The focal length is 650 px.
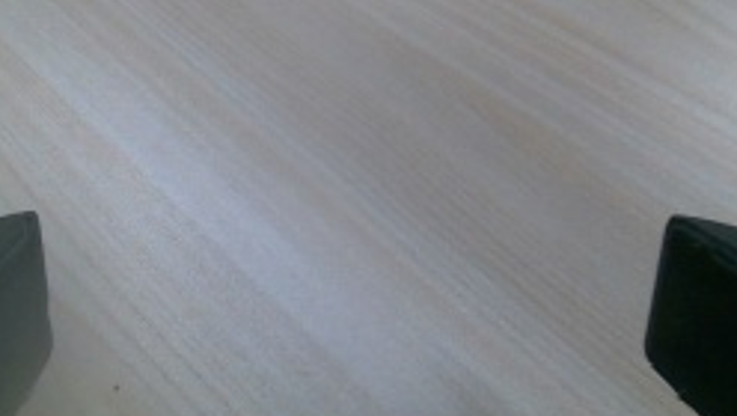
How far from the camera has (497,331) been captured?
0.474 ft

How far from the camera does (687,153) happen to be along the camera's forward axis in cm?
17.3

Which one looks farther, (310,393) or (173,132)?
(173,132)

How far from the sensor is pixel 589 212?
161mm

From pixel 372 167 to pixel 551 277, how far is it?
0.048 meters

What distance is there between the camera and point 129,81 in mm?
165

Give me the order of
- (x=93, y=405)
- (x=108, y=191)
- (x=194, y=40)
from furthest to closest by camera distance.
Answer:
(x=194, y=40)
(x=108, y=191)
(x=93, y=405)

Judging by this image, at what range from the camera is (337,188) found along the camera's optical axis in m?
0.156

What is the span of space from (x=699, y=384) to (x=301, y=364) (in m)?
0.073

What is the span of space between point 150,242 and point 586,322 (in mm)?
99

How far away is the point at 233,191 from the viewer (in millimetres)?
153

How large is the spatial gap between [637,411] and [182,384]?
0.306 ft

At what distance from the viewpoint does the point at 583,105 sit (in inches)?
6.96

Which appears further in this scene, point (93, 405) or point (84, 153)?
point (84, 153)

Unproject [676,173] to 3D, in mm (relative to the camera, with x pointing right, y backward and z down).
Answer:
(75, -169, -9)

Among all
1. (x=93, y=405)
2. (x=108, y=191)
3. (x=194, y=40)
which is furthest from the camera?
(x=194, y=40)

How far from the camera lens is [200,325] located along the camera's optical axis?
13.7 cm

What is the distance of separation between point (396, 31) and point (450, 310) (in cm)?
8.2

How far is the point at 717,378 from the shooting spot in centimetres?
8.8

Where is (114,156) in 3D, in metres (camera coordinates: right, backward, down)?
(-0.063, -0.154, -0.013)

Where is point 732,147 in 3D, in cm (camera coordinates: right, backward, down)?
(9.1, -17.5, -1.6)

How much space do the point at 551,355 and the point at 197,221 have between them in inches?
3.28

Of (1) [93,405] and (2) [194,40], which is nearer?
(1) [93,405]
